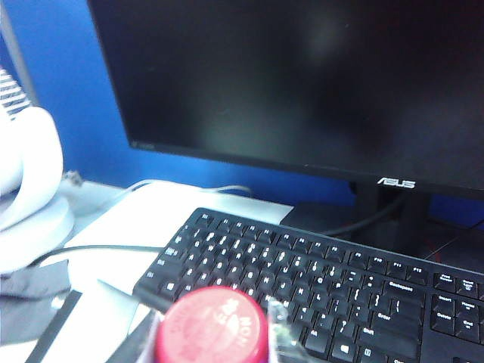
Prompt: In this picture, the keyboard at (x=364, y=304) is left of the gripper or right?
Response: Right

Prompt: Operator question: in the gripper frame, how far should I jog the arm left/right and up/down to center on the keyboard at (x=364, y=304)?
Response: Right: 4.5 in, down: 7.3 in

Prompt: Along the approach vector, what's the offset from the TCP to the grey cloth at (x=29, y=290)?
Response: About 7.5 in

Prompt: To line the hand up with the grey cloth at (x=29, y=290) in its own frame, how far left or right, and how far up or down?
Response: Left: 9.1 in, down: 8.5 in

